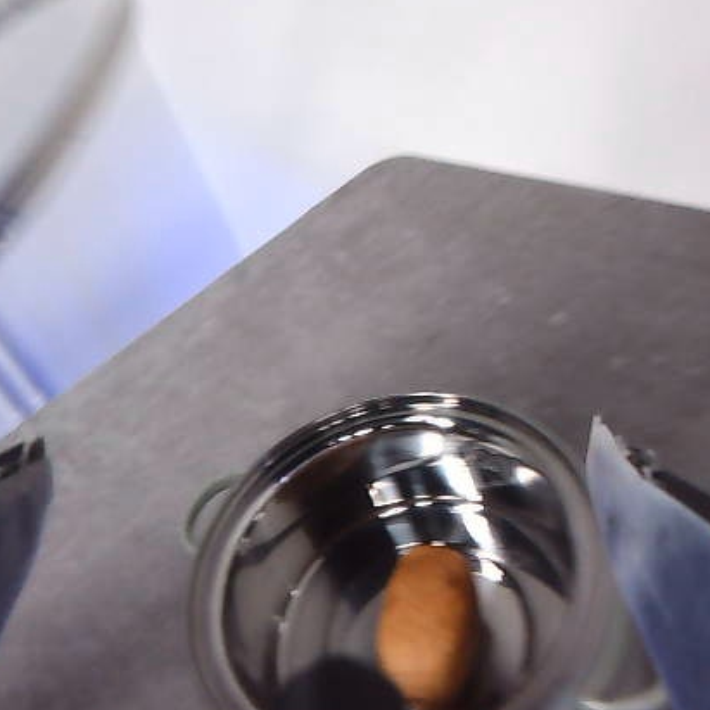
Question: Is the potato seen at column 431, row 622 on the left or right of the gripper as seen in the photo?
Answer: Right

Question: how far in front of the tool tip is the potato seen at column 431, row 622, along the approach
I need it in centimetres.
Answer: 21.5 centimetres

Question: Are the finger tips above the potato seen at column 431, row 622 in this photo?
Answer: Yes

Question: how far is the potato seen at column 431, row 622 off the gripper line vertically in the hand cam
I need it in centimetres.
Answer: Down 23.7 centimetres

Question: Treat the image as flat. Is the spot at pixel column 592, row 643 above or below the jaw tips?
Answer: Below

